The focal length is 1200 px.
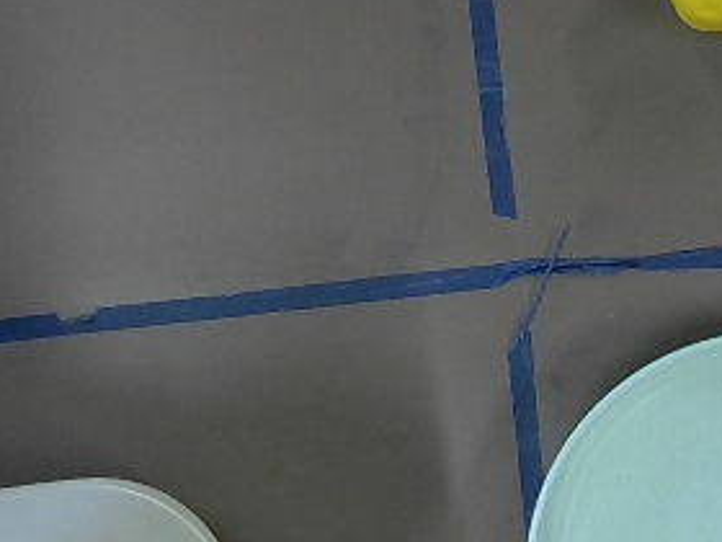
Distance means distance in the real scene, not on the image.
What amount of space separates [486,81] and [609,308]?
0.356ft

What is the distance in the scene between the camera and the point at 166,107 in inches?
19.80

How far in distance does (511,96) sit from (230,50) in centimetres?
11.8

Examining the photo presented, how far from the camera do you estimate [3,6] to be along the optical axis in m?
0.502

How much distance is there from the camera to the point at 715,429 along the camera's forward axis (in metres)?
0.494

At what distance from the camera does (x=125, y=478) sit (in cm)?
52.3

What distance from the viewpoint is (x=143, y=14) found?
1.637 ft

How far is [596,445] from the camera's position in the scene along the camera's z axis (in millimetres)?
495

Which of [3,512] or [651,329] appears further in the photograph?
[651,329]

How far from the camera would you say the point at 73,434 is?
52.2 centimetres

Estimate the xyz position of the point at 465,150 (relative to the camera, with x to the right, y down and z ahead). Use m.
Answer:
(0.043, -0.050, 0.496)

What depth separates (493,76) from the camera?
49.2 cm

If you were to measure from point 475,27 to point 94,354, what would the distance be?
211 mm

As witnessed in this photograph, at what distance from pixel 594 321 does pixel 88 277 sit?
0.699ft

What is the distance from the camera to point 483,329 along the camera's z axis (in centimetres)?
50.5

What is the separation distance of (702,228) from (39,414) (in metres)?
0.290

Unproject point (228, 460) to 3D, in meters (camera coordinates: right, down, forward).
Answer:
(-0.056, 0.080, 0.519)

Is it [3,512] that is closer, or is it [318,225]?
[3,512]

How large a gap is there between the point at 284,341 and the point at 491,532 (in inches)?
4.74

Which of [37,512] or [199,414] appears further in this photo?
[199,414]

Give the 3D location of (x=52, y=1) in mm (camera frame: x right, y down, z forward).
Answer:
(-126, -111, 501)
